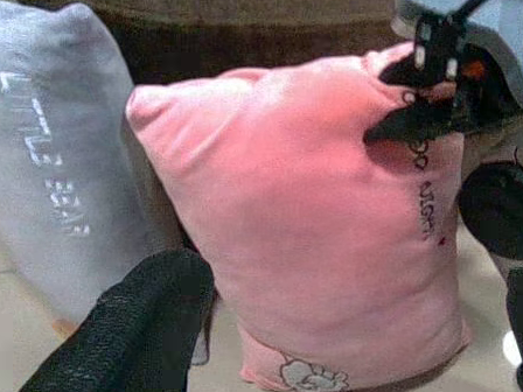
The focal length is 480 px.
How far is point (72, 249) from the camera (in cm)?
45.4
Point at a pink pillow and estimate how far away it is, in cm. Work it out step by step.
Location: (323, 232)
Opposite edges: (196, 244), (455, 205)
Apparent size = √((455 - 196)² + (244 - 205)²) = 262 px
Real size ≈ 24.3 cm
Distance = focal length · real size / apparent size = 480 · 24.3 / 262 = 44.5 cm
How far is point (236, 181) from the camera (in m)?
0.386
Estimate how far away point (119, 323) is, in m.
0.067
